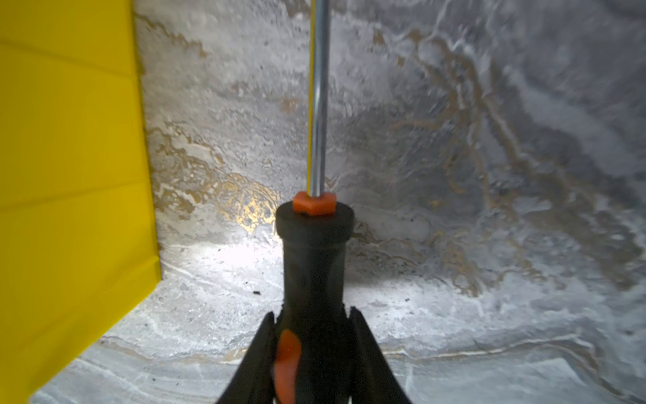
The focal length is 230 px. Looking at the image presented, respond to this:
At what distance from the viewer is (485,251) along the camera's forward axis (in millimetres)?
113

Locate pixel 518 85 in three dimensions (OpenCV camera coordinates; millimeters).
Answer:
(88, -45, 97)

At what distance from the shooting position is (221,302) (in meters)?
0.138

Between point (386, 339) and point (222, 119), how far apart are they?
14.5cm

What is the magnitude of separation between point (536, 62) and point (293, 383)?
0.149 m

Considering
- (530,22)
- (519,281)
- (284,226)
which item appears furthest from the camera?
(519,281)

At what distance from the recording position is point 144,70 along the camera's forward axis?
0.369 ft

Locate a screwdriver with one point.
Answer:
[316, 262]

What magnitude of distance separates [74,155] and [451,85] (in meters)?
0.158

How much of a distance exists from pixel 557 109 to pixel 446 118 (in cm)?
4.5

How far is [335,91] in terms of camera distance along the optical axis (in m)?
0.104

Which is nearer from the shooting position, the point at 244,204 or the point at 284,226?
the point at 284,226

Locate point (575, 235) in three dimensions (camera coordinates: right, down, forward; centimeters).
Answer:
(12.4, 1.7, 10.7)

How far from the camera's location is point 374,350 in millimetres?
71

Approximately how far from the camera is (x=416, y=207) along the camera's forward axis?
0.112 metres

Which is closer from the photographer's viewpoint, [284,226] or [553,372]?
[284,226]

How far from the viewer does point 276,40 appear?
10.3 cm

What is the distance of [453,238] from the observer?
113 millimetres
